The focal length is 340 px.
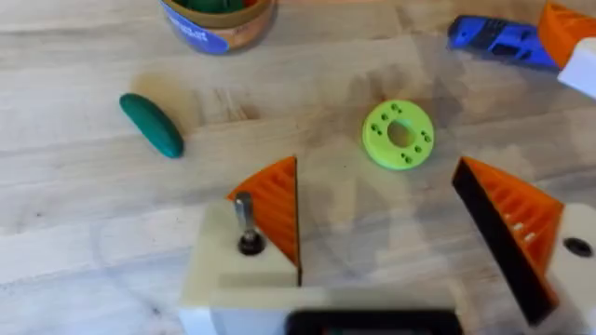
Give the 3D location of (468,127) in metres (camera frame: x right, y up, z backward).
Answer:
(0.240, 0.061, -0.470)

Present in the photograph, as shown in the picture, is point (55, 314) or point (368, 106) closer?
point (55, 314)

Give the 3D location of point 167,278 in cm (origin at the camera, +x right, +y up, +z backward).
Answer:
(-14.0, -11.8, -37.0)

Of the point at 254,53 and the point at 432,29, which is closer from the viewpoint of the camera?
the point at 254,53

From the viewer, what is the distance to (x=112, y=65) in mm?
413

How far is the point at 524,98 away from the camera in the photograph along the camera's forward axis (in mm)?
496

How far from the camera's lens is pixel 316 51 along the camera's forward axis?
46.1 centimetres

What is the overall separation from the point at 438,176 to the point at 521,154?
13.4 centimetres

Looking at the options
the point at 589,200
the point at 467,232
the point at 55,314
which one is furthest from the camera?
the point at 589,200

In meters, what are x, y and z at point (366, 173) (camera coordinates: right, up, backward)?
(0.090, -0.003, -0.431)

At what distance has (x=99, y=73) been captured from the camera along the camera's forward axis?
0.409 meters

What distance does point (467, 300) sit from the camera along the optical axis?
414 millimetres

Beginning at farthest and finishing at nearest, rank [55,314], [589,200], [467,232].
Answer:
1. [589,200]
2. [467,232]
3. [55,314]

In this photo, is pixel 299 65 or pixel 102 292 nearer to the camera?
pixel 102 292

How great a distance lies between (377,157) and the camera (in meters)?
0.420

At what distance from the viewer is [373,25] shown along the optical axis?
48.6cm

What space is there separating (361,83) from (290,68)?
99 millimetres

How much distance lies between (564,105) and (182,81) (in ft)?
1.797

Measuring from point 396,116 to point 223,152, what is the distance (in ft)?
0.726

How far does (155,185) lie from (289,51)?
24.2 cm

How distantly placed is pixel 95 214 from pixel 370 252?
316 millimetres

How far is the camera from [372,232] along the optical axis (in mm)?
415

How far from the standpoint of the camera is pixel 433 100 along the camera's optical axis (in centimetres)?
47.1
